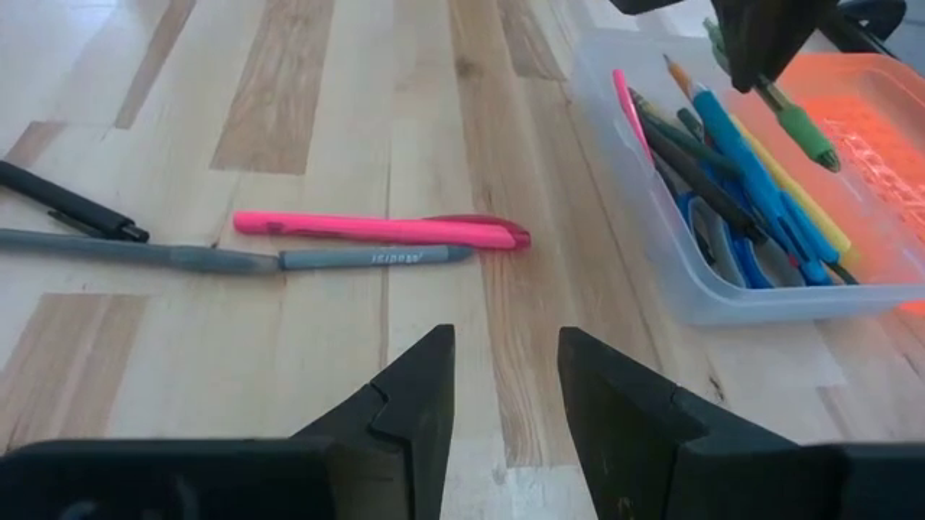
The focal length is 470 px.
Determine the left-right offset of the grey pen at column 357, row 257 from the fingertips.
Left by 5.8 cm.

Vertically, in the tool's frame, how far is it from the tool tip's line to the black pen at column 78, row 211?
Up by 0.7 cm.

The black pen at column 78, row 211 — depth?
19.7 cm.

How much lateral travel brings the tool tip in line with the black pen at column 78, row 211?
Left by 17.3 cm.

